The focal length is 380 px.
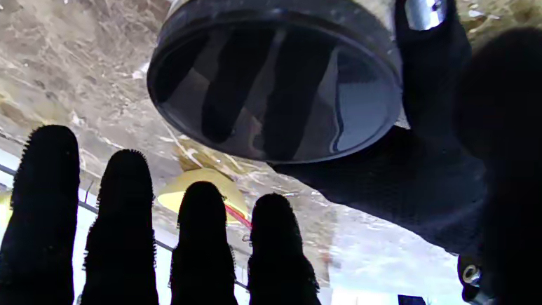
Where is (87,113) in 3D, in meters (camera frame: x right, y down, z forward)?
(-0.176, -0.037, 0.343)

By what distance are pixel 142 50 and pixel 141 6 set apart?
0.041 meters

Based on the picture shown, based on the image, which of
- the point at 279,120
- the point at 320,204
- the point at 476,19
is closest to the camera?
the point at 279,120

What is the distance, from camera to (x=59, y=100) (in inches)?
12.79

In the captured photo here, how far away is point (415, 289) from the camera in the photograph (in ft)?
2.477

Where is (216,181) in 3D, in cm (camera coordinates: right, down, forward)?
(-6.0, 3.1, 40.8)

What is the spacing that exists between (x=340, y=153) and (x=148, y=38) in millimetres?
157

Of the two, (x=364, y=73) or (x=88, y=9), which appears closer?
(x=364, y=73)

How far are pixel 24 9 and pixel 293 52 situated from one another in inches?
8.40

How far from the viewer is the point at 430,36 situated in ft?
0.458

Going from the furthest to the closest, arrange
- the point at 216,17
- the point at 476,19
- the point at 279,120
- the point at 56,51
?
the point at 56,51 → the point at 476,19 → the point at 279,120 → the point at 216,17

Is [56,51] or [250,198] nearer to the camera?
[56,51]

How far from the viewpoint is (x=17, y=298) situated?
0.073m

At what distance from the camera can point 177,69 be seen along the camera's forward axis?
11.6cm

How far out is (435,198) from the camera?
0.554ft

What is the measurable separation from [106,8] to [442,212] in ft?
0.684

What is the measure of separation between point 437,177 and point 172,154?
288mm

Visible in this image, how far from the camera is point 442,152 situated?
0.515 feet

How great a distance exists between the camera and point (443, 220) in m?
0.175

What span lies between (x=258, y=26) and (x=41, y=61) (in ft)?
0.818

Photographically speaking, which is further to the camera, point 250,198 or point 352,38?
point 250,198

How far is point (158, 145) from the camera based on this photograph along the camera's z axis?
38.1cm

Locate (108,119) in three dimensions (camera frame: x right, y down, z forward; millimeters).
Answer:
(-156, -32, 346)
